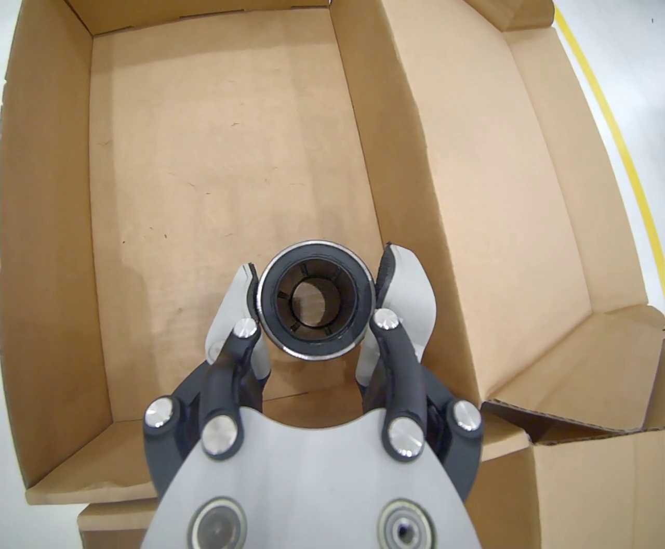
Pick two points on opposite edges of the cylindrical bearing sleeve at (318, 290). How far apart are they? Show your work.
Actual size ≈ 5.0 cm
Opposite edges: (293, 356), (336, 244)
Size in pixels = √((336 - 293)² + (356 - 244)²) = 120 px
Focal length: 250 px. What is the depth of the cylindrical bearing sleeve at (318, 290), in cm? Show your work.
Distance = focal length · actual size / size in pixels = 250 · 5.0 / 120 = 10.4 cm
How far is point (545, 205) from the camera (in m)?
0.191
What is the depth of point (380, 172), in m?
0.170
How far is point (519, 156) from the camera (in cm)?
18.0
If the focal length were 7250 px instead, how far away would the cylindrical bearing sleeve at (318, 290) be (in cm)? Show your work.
Distance = focal length · actual size / size in pixels = 7250 · 5.0 / 120 = 302.1 cm
